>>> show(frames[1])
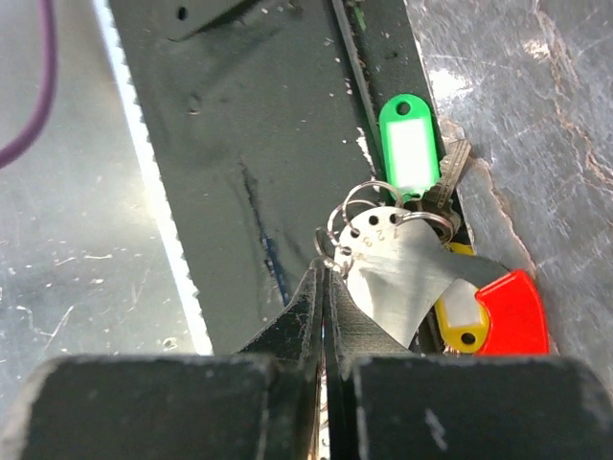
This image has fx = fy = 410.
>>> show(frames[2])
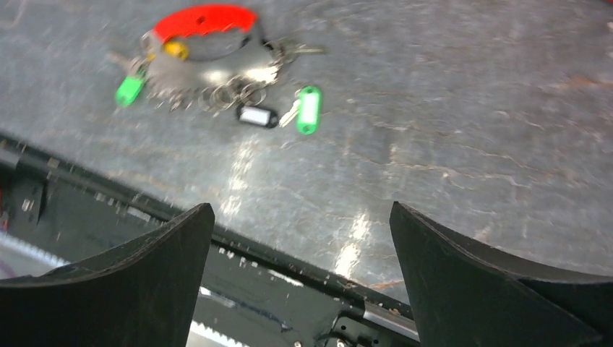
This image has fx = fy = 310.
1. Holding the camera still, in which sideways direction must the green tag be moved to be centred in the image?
right
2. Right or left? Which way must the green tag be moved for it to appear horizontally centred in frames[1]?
left
